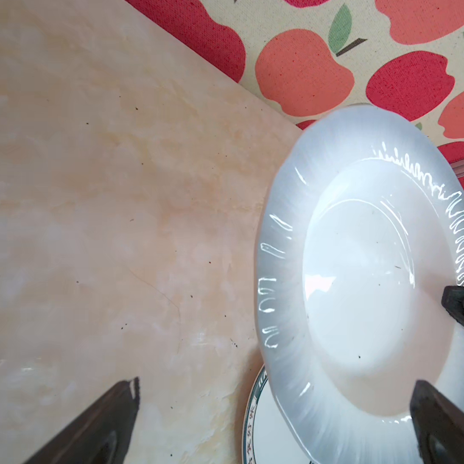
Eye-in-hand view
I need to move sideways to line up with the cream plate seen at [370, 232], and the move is 6.8cm right.
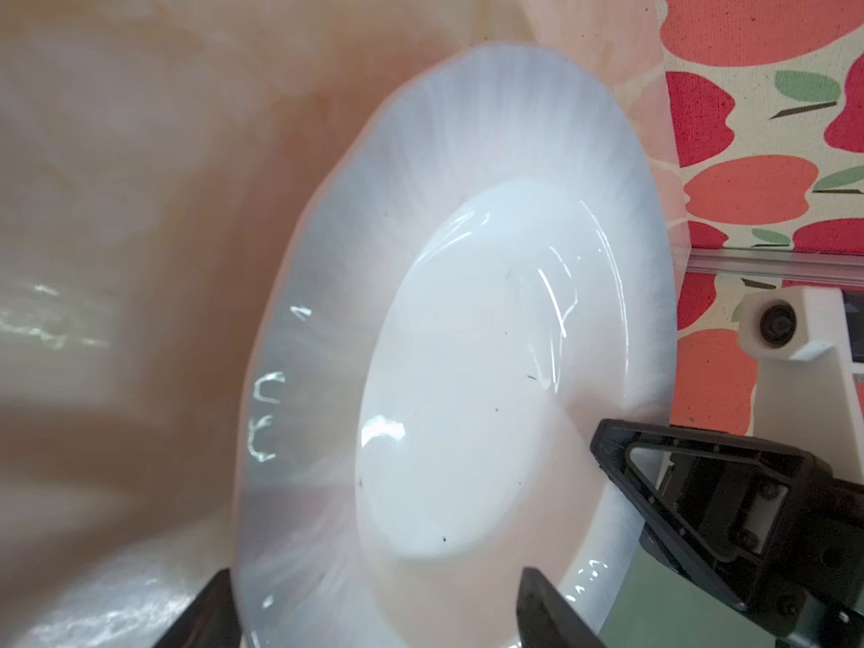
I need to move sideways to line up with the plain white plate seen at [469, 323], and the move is 3.1cm right.
